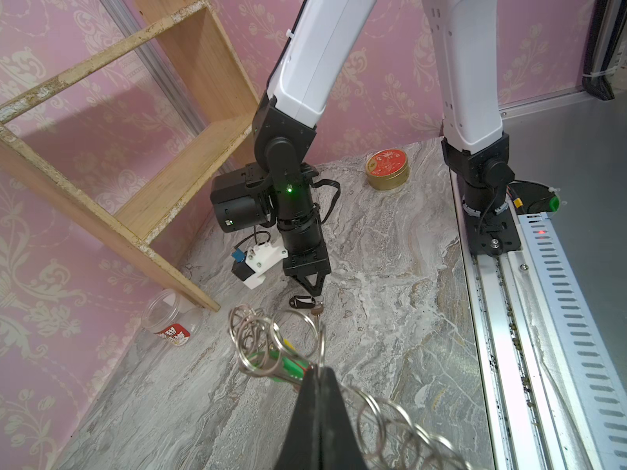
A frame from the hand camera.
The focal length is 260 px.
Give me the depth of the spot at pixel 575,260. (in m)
around 0.362 m
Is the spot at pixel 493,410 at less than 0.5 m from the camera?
yes
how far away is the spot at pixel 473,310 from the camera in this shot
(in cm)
around 37.8 cm
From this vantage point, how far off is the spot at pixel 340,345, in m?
around 0.425 m
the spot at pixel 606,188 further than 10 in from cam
yes
